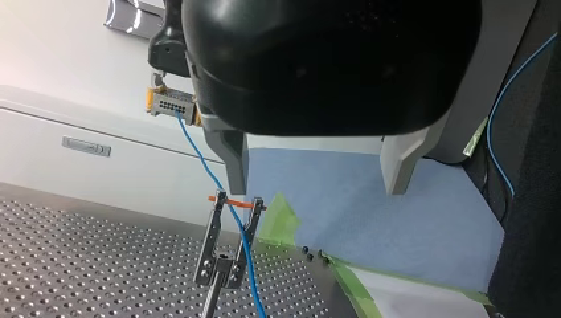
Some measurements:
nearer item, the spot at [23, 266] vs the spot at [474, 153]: the spot at [23, 266]
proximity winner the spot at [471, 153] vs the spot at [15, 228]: the spot at [15, 228]
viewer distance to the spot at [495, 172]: 1080 mm
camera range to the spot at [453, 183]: 1123 mm
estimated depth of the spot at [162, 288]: 449 mm
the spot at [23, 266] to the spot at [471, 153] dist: 1115 mm
